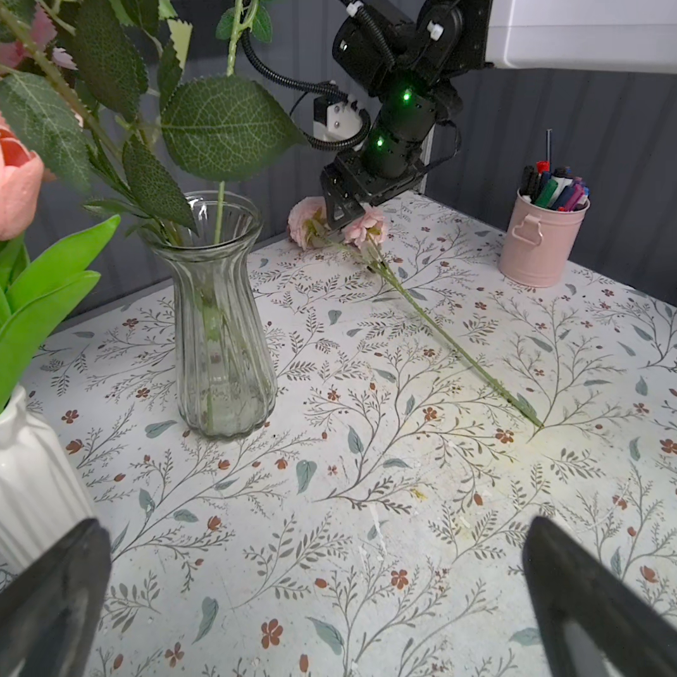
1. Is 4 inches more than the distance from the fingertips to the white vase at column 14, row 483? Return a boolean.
False
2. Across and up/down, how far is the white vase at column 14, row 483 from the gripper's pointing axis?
Left by 6.7 inches, down by 4.3 inches
